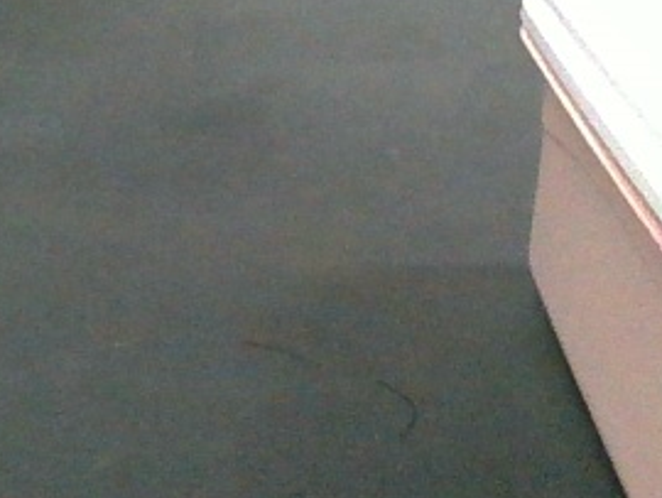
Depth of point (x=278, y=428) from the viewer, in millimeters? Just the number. 429
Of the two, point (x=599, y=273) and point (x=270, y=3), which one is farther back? point (x=270, y=3)
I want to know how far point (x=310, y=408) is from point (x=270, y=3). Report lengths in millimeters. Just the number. 643
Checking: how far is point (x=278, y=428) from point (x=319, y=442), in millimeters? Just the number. 20
